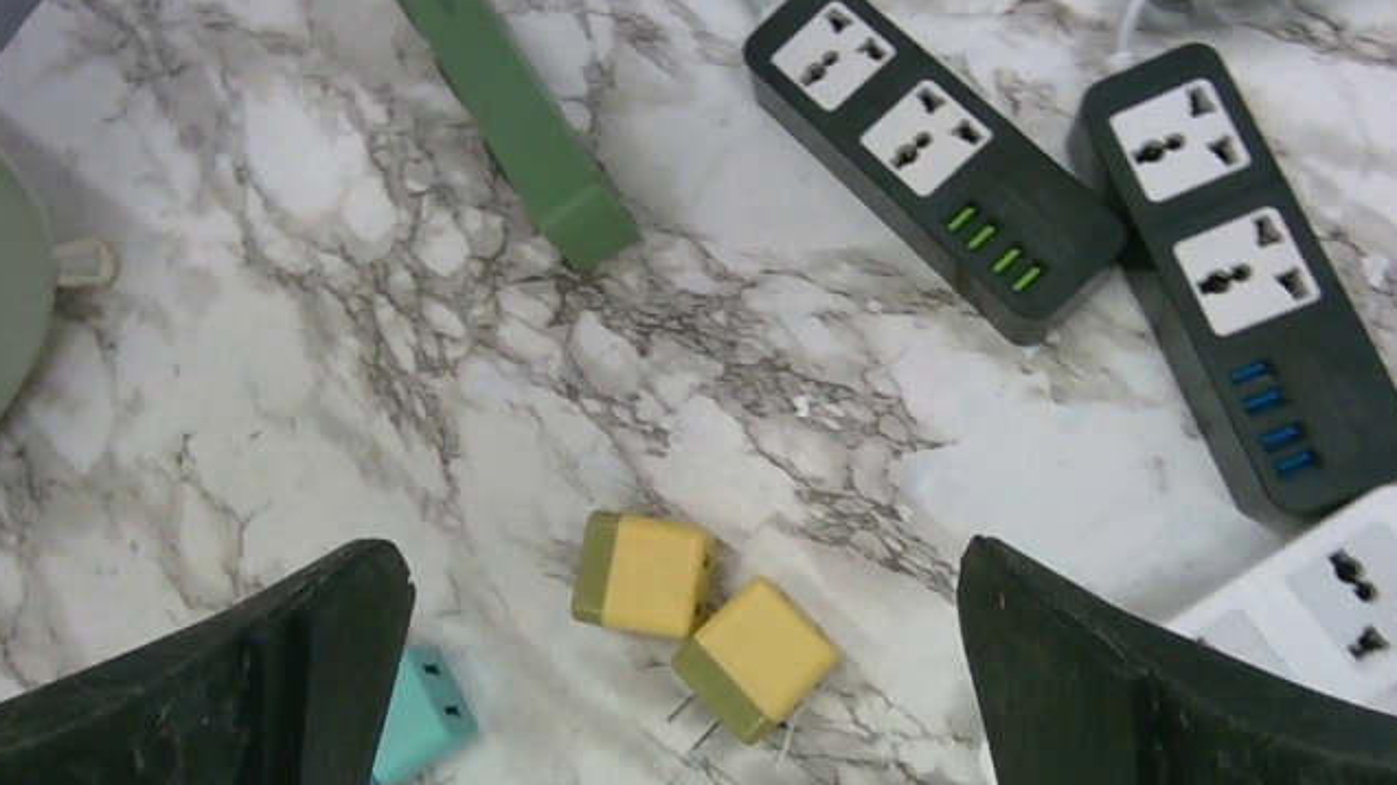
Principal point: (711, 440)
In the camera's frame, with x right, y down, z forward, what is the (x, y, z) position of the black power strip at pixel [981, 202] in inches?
[3.7, -3.3, 13.1]

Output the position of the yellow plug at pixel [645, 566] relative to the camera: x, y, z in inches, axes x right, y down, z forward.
[-0.9, 1.8, 13.3]

